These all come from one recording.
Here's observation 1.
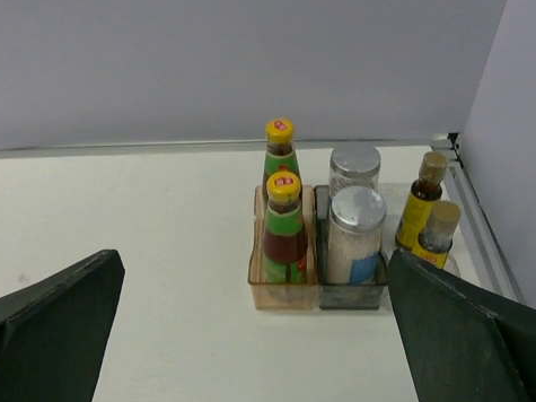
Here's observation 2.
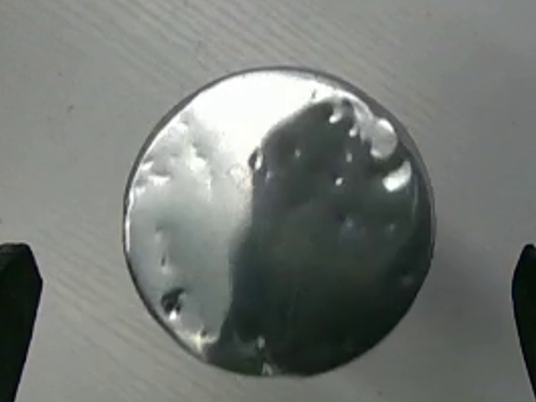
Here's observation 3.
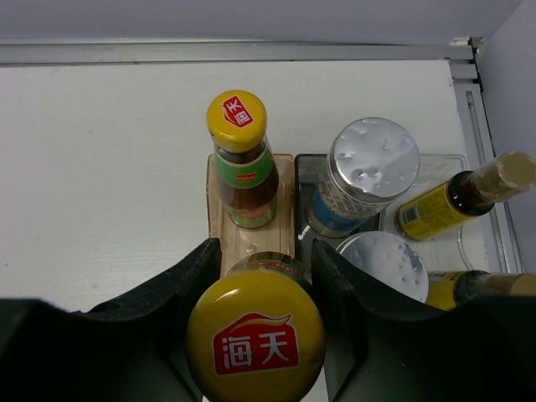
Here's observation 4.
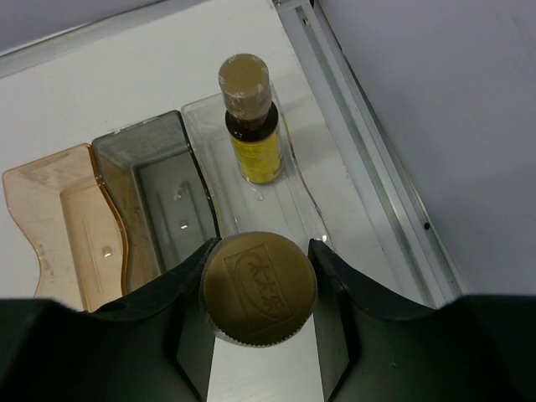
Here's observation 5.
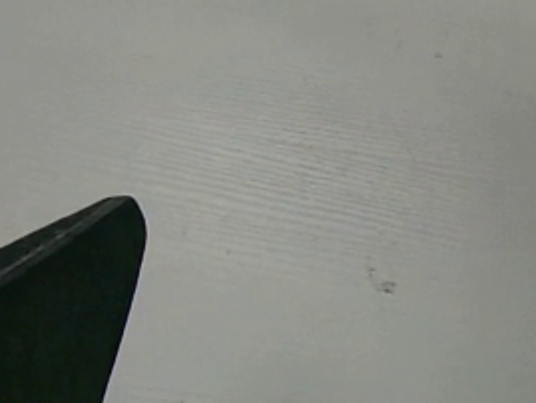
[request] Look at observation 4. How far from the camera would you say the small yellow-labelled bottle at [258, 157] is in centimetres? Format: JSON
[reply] {"result_cm": 24.6}
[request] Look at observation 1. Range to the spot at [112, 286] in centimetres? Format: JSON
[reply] {"result_cm": 13.9}
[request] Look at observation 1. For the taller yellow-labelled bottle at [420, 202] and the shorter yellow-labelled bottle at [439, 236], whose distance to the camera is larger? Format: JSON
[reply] {"result": "taller yellow-labelled bottle"}
